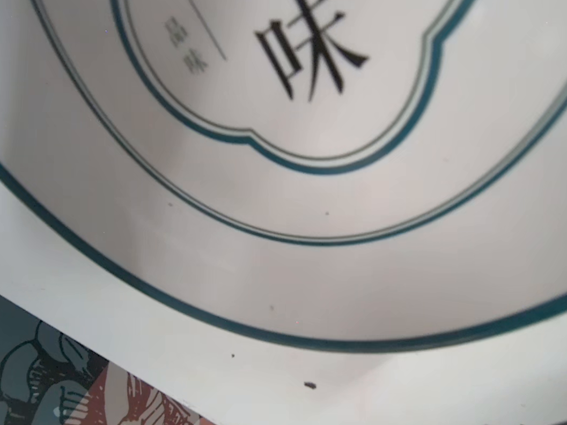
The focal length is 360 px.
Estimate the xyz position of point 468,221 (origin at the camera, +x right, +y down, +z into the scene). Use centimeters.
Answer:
(4.5, 0.2, 8.6)

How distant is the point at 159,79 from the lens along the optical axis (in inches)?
3.49

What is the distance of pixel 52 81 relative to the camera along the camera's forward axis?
3.88 inches

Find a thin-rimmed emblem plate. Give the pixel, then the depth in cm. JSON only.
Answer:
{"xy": [290, 202], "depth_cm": 9.6}

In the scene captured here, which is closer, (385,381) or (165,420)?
(385,381)

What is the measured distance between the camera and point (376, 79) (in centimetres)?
7.4

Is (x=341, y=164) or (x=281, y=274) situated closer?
(x=341, y=164)

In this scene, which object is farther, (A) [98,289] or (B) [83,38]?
(A) [98,289]

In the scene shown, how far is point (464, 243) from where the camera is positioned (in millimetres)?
89

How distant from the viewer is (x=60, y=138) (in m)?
0.110

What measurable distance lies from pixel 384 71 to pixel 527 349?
0.093 meters

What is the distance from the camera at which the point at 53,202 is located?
130 millimetres

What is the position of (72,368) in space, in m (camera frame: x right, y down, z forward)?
(-0.144, 0.101, 0.249)

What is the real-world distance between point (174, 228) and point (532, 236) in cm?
10.0

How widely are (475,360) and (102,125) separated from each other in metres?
0.132

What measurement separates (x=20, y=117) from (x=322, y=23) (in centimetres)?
9.2

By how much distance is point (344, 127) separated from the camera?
0.082 m

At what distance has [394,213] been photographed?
0.291ft
